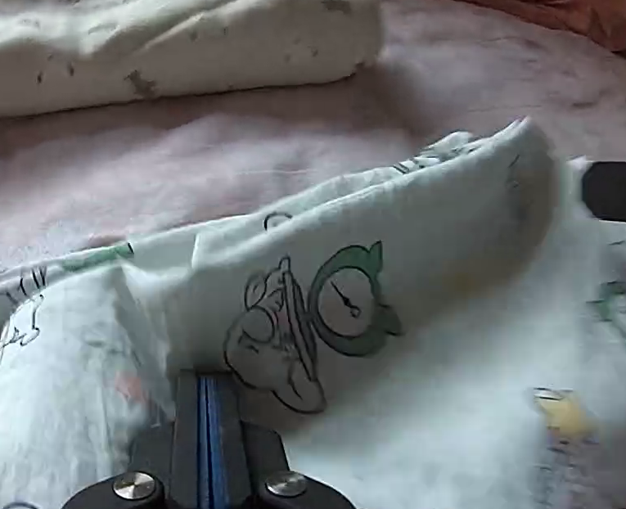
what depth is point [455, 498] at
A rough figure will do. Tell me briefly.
Around 4in.
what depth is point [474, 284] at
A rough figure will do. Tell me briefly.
Around 7in.
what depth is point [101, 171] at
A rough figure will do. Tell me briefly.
Around 9in.
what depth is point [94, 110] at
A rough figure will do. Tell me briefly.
Around 11in.
